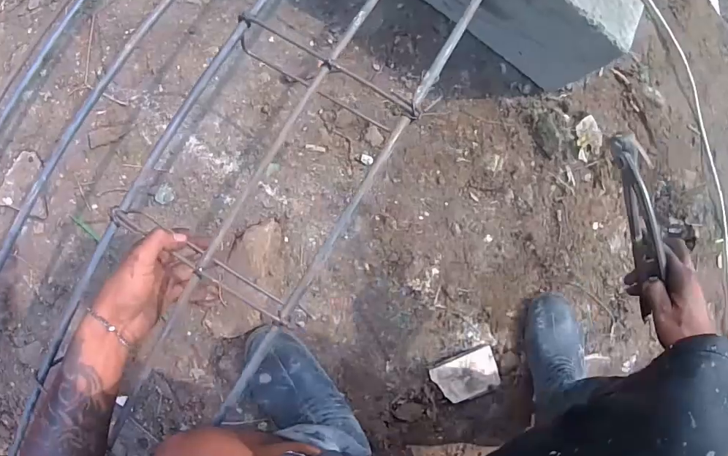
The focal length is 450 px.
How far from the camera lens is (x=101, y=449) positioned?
11.83 inches

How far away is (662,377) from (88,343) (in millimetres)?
442

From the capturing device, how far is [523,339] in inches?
26.83

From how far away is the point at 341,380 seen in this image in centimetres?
61.2

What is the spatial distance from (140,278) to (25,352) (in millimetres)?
408

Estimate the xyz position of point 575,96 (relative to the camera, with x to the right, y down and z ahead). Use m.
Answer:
(0.363, -0.217, 0.686)

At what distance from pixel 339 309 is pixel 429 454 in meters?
0.286

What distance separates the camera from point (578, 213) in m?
0.673

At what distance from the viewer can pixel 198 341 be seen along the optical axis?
56.7 centimetres

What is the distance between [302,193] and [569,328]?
0.458 metres

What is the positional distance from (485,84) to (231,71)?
1.239 ft

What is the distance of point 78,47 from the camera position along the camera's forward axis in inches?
20.87

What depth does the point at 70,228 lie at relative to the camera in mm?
530

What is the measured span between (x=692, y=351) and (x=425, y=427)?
465 mm

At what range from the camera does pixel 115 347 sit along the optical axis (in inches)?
12.87

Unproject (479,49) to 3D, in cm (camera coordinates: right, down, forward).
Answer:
(18.0, -27.2, 63.9)

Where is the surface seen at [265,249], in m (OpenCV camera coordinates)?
(-0.124, 0.028, 0.562)

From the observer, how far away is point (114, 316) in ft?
1.057
